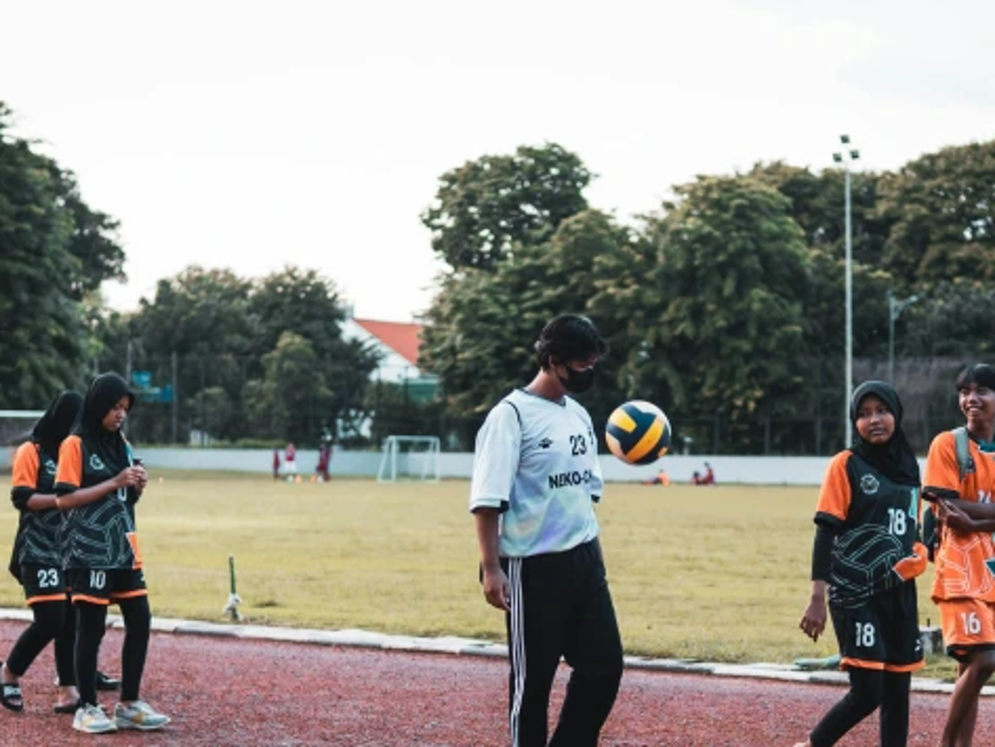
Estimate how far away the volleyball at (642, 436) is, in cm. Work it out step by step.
Endpoints: (604, 432), (671, 432)
Real size: about 29.8 cm
Apparent size = 671 - 604 = 67 px
Focal length: about 1690 px
Distance = focal length * real size / apparent size = 1690 * 29.8 / 67 = 751.7 cm
